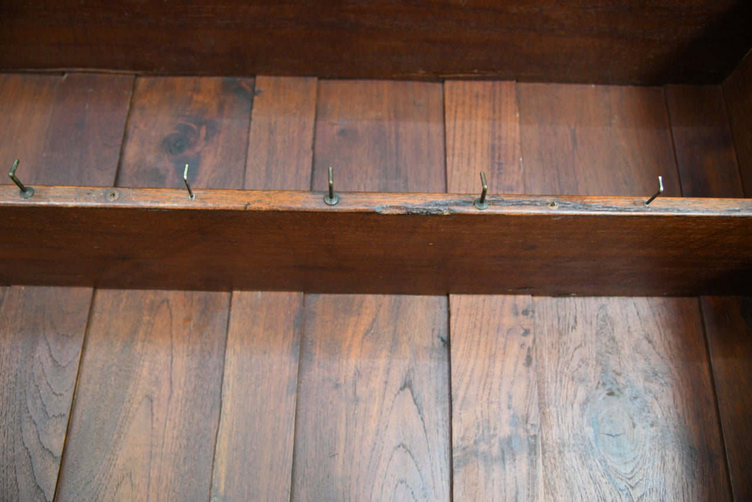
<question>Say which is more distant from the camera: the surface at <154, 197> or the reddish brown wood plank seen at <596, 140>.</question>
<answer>reddish brown wood plank seen at <596, 140></answer>
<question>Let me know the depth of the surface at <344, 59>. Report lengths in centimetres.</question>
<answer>91.6</answer>
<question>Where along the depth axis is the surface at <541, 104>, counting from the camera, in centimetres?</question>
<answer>93.1</answer>
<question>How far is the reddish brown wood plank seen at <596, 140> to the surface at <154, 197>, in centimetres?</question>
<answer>40.3</answer>
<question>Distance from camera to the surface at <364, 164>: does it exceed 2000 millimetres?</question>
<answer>no</answer>
